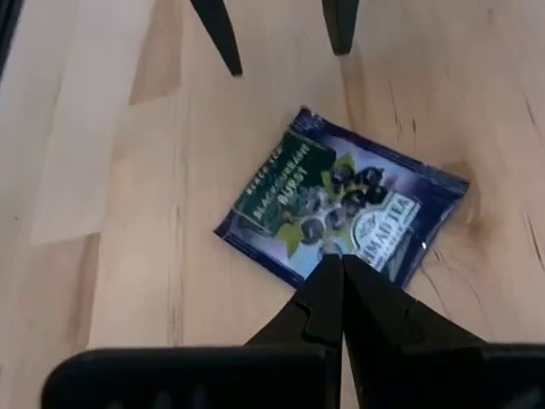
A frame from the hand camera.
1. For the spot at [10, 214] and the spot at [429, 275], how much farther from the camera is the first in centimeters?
Around 8.2cm deeper.
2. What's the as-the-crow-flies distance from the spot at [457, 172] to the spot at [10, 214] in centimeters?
Around 21.5cm, point to point.
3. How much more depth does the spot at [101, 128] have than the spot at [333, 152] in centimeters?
I'd say 5.7cm.
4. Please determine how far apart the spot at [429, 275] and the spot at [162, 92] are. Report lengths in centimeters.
Roughly 15.9cm.
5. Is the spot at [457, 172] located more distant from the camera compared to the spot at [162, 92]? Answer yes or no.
no
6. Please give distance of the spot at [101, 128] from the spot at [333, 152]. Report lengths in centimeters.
12.9cm or so.
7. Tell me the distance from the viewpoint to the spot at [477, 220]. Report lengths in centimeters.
Roughly 12.0cm from the viewpoint.
